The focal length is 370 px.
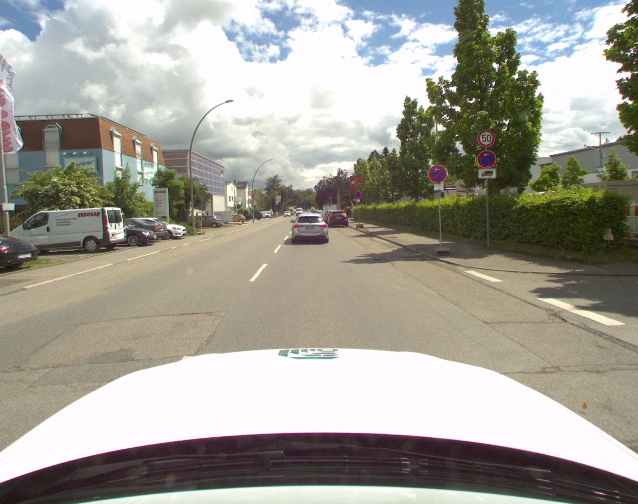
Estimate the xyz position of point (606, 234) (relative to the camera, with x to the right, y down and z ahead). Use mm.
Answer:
(6841, -460, 9128)

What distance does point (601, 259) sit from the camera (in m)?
8.97

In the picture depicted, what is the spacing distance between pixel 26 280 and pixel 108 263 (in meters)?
3.21

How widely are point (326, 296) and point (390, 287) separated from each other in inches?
57.7

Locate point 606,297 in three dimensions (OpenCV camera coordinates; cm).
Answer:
(468, 70, 637)

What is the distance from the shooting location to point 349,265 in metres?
10.6

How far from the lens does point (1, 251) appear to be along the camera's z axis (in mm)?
10506

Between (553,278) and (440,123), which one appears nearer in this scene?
(553,278)

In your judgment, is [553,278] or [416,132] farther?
[416,132]

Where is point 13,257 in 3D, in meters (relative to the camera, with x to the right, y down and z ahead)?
(-9.04, 0.15, 10.67)

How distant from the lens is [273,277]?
874cm

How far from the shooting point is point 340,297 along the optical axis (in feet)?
22.1

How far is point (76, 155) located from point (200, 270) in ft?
99.1

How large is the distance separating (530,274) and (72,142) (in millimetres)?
37372

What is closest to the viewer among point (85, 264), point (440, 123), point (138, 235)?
point (85, 264)

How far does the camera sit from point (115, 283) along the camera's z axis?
29.0 ft

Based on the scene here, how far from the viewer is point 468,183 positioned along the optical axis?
49.6 feet

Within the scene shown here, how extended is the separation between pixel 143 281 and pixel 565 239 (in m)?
10.9

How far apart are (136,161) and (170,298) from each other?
126 ft

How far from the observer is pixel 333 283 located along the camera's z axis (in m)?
7.91

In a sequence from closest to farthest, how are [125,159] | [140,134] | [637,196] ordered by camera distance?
[637,196], [125,159], [140,134]

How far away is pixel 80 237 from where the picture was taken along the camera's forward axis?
51.7 ft
